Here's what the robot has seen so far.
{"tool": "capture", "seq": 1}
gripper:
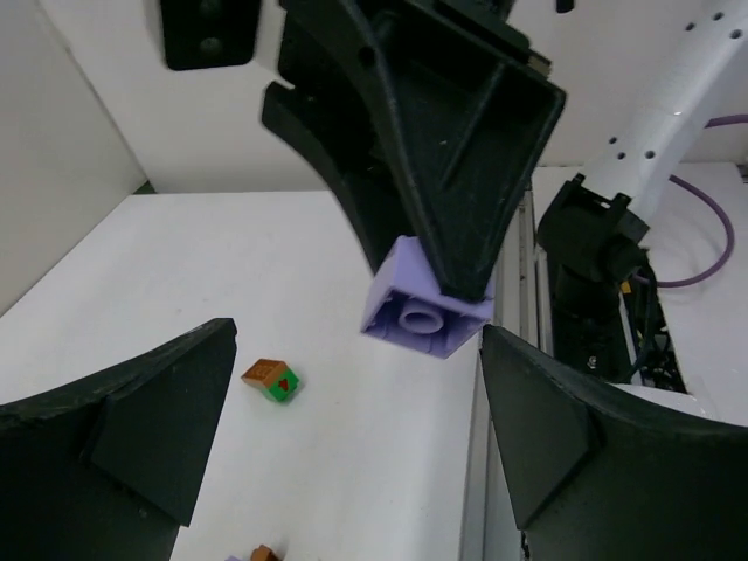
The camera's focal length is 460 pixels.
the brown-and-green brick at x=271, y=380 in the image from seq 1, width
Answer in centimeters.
3.5 cm.

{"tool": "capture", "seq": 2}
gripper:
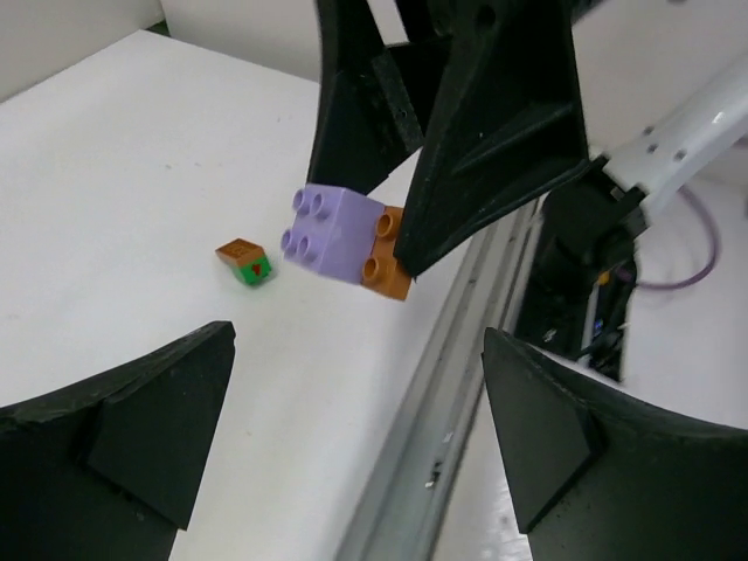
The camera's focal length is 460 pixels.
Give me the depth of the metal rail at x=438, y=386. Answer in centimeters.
44.9 cm.

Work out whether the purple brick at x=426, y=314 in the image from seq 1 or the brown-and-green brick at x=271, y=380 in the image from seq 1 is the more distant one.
The brown-and-green brick.

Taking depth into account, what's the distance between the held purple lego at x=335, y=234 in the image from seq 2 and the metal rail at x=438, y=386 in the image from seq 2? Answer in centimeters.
32.0 cm.

